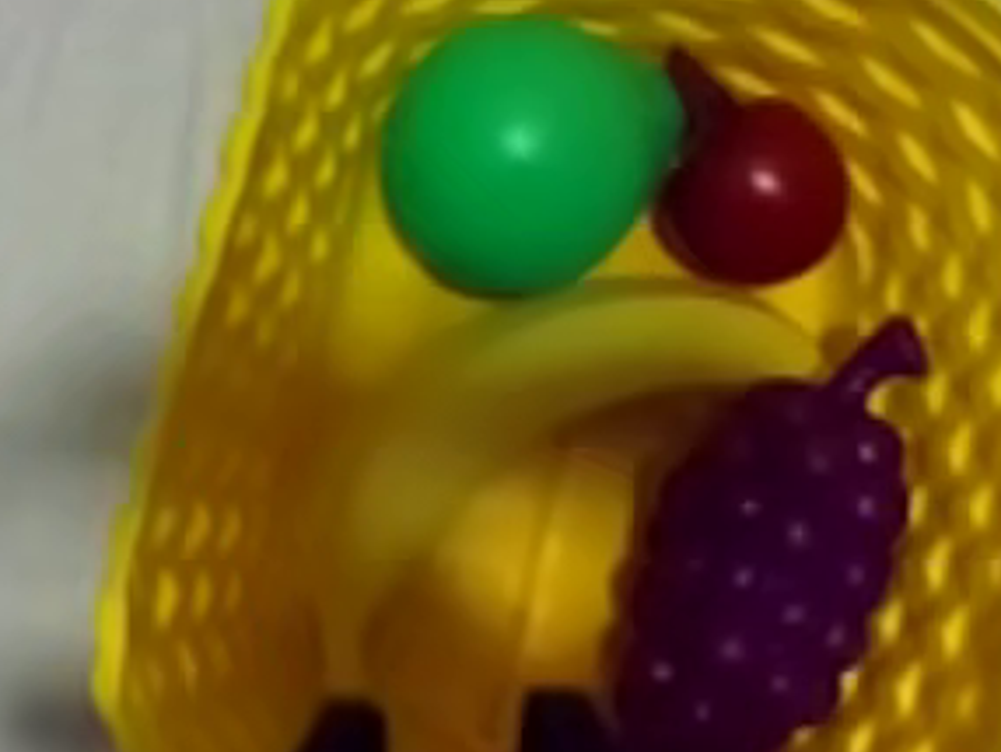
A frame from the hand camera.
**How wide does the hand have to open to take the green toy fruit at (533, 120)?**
~2.3 in.

